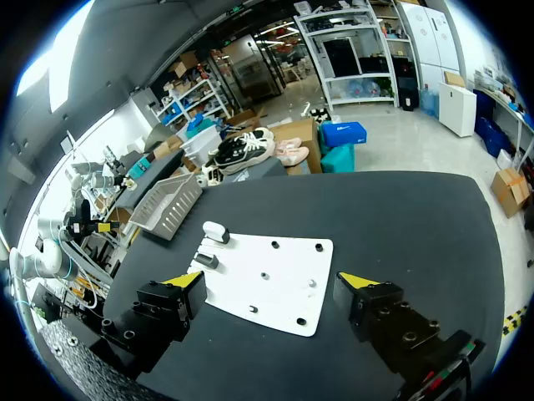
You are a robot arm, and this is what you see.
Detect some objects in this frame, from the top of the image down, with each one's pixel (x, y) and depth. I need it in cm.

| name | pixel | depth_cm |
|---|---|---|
| cardboard box | [305, 129] | 112.9 |
| blue box | [336, 134] | 114.0 |
| black sneaker | [235, 142] | 82.4 |
| pink shoe | [294, 143] | 97.9 |
| cardboard box | [172, 144] | 196.4 |
| black sneaker | [249, 150] | 77.6 |
| pink shoe | [289, 157] | 88.5 |
| blue box | [340, 159] | 113.1 |
| gray plastic basket | [163, 209] | 67.3 |
| white plastic board | [278, 283] | 26.6 |

